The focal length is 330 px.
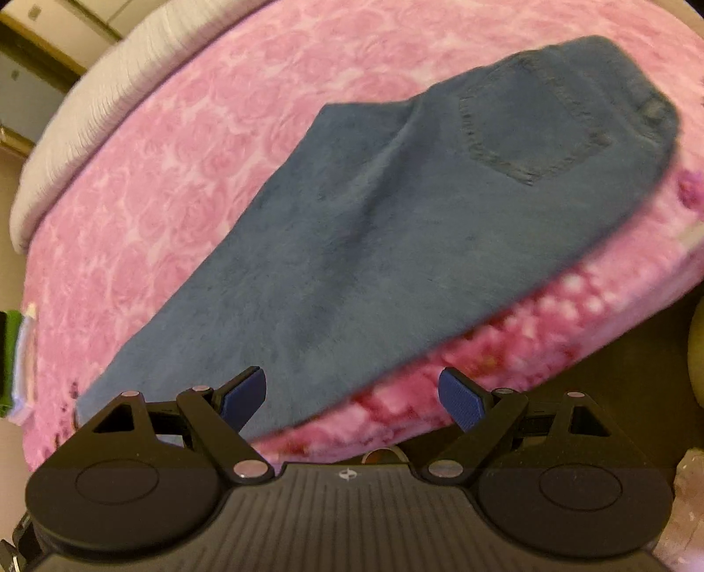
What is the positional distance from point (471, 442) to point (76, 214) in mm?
1039

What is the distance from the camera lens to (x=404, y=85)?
359mm

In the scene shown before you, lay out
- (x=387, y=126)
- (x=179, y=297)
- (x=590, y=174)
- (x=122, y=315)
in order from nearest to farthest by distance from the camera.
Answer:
(x=590, y=174) → (x=387, y=126) → (x=179, y=297) → (x=122, y=315)

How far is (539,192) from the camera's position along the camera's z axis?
0.792ft

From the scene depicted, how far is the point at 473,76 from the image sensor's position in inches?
10.51

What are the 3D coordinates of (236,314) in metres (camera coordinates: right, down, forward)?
(-0.120, 0.014, 0.328)

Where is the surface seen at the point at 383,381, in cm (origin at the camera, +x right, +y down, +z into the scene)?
(2.6, 6.8, 27.2)

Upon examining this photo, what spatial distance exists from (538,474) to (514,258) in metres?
0.224

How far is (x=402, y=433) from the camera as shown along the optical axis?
27.4 centimetres

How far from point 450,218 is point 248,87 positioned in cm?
46.0

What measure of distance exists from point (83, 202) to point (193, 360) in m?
0.727

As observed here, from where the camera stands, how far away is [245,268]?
330 mm

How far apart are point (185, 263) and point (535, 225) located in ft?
1.340

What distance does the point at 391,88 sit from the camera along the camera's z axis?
0.364 metres

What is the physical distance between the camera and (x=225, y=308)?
335mm

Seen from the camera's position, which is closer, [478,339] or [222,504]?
[222,504]

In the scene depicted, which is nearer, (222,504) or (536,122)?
(222,504)

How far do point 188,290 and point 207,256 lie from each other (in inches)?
1.91

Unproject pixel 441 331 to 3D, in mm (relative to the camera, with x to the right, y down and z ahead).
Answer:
(70, 25, 253)

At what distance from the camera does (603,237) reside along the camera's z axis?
0.223 m

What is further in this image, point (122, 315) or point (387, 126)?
point (122, 315)

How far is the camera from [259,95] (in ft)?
1.505

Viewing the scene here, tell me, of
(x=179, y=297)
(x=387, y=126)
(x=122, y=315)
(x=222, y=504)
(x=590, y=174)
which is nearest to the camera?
(x=222, y=504)
